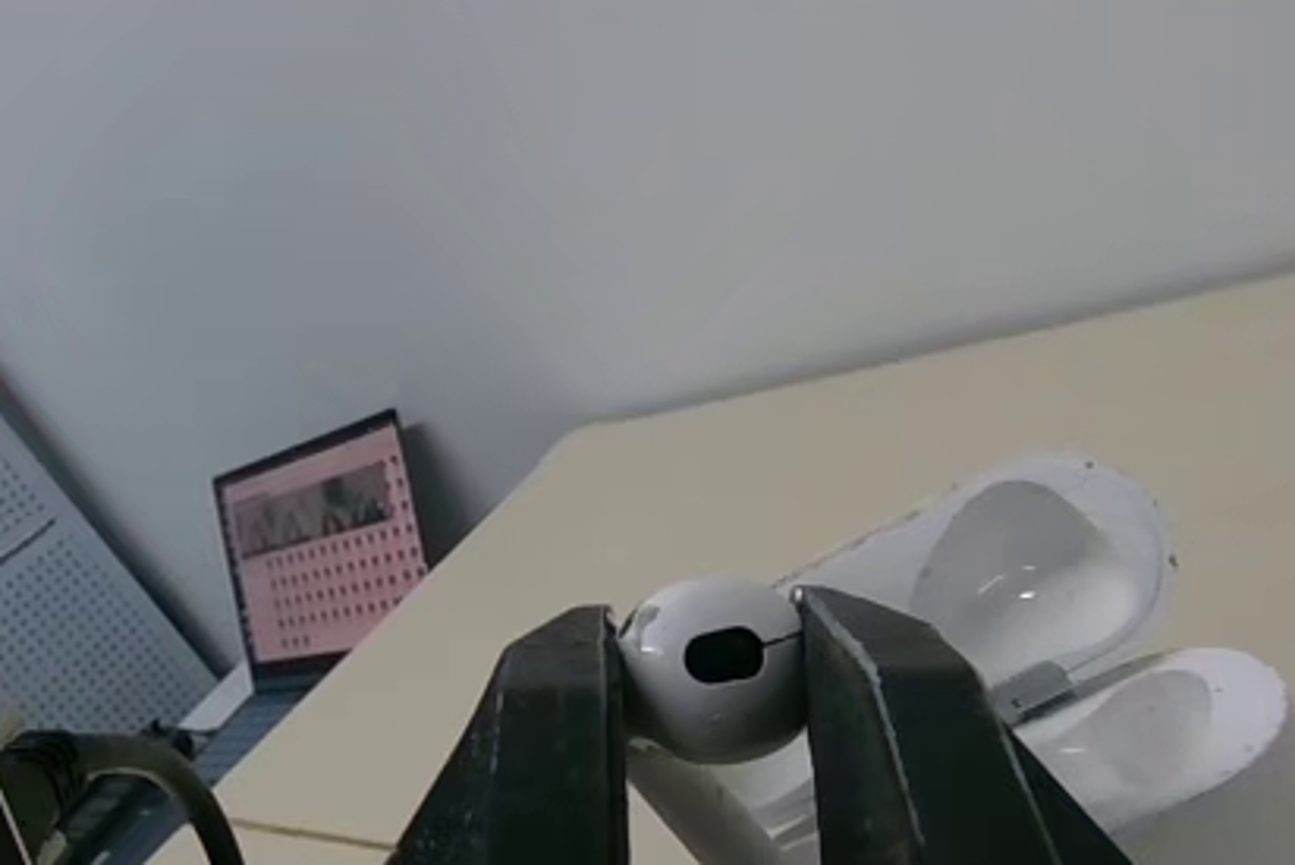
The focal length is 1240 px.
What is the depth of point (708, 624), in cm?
9.7
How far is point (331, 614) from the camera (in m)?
1.04
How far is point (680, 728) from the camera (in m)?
0.10
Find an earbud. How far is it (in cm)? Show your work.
Pixel: (715, 646)
Edges: (706, 580), (717, 762)
Size in pixels = √((717 - 706)² + (762 - 580)²) = 182 px
Physical size ≈ 1.4 cm
Distance = focal length · physical size / size in pixels = 1240 · 1.4 / 182 = 9.5 cm
